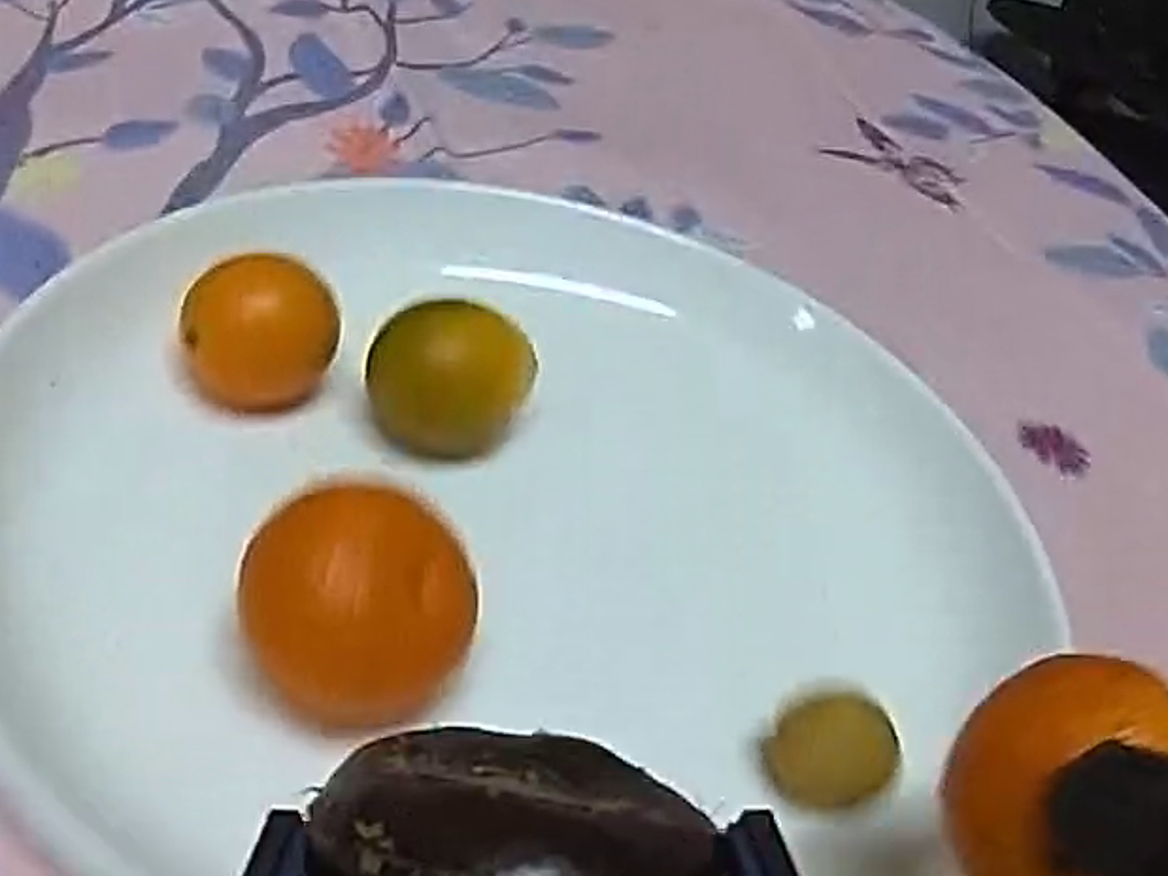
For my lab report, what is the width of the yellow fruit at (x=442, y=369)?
4.0 cm

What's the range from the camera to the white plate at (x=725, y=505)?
29.9 cm

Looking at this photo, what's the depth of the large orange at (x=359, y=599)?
20.3 cm

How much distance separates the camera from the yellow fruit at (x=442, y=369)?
26.9 cm

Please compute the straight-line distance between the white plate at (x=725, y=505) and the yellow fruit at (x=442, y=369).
8.3 cm

